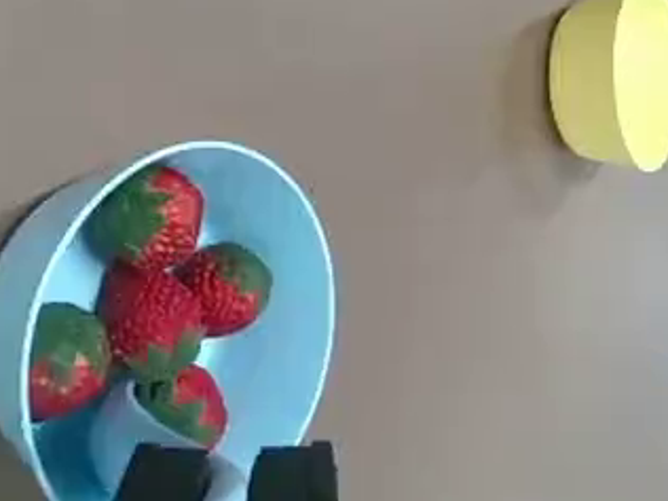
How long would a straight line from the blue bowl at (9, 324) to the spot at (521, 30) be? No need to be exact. 36cm
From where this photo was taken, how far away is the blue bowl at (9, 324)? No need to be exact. 20cm
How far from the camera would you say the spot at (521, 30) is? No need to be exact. 47cm
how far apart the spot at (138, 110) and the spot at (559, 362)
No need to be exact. 36cm
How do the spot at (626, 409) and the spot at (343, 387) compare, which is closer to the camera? the spot at (343, 387)
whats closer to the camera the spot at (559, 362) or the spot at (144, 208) the spot at (144, 208)
